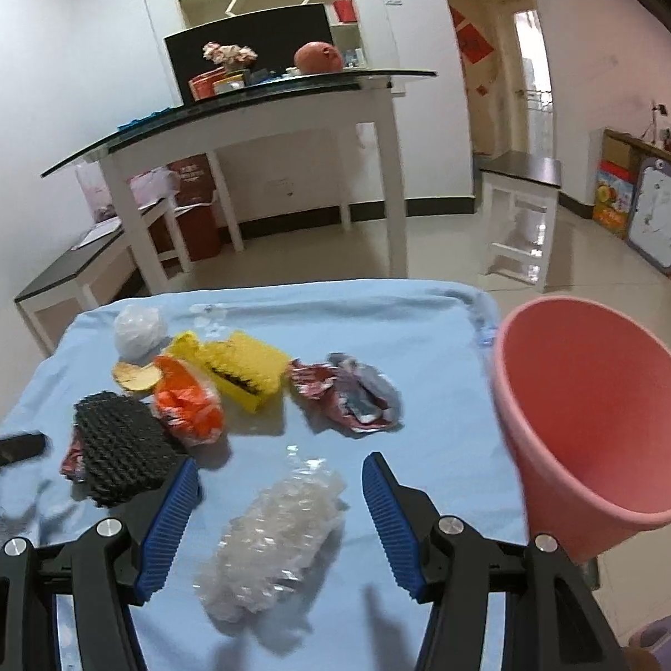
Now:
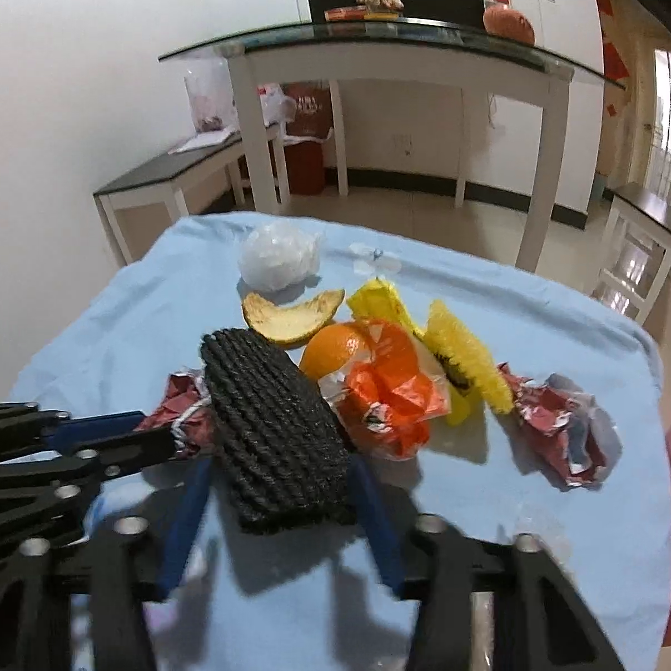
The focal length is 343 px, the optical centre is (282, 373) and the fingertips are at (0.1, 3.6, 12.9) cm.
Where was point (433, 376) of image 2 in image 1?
[203, 382]
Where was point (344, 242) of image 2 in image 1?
[187, 306]
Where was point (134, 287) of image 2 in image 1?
[49, 377]
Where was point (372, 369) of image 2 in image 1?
[166, 388]
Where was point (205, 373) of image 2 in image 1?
[78, 425]
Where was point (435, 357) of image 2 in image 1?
[212, 371]
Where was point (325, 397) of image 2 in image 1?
[155, 415]
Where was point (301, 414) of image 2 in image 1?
[131, 432]
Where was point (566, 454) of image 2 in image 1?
[347, 409]
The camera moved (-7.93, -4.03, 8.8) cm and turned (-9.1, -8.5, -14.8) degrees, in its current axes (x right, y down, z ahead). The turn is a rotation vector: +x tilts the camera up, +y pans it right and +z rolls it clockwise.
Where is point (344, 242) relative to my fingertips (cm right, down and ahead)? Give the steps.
Same point in image 1: (187, 306)
Lens distortion: too large to triangulate
Depth ≈ 29.0 cm
Right of the camera ≈ 5.7 cm
Down from the camera ≈ -11.9 cm
Offset = (right, down, depth) − fingertips = (5.7, -11.9, 29.0) − (0.1, 3.6, 12.9) = (5.6, -15.5, 16.1) cm
Between the fingers? no
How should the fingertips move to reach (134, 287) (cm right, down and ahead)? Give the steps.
Same point in image 1: (49, 377)
Lens distortion: too large to triangulate
Depth ≈ 30.3 cm
Right of the camera ≈ -14.4 cm
Down from the camera ≈ -8.4 cm
Offset = (right, down, depth) − fingertips = (-14.4, -8.4, 30.3) − (0.1, 3.6, 12.9) = (-14.5, -12.0, 17.4) cm
Between the fingers? no
